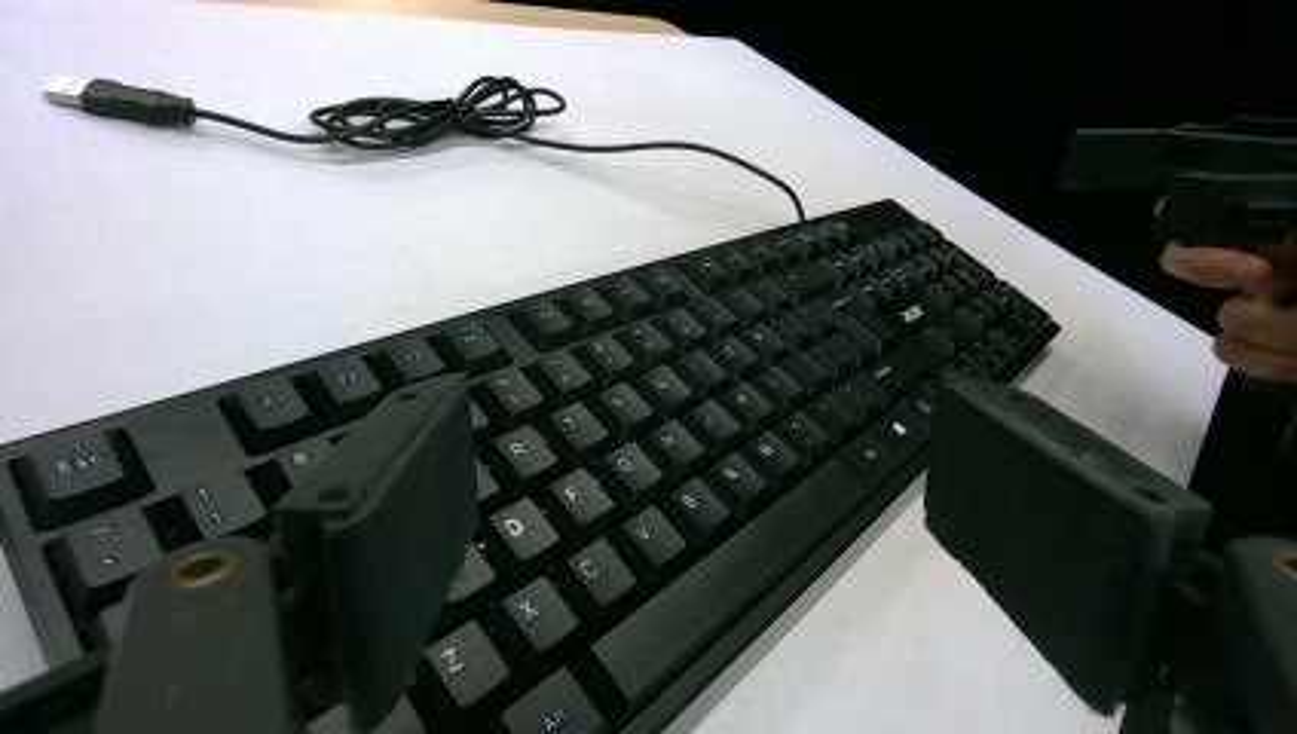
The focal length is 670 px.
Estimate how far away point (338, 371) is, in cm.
17.4
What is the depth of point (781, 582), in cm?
18.3
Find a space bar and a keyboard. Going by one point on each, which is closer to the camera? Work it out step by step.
Space bar: at (665, 634), depth ≈ 15.7 cm
Keyboard: at (705, 392), depth ≈ 22.2 cm
Comparison: 15.7 < 22.2
Answer: space bar
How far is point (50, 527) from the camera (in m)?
0.13
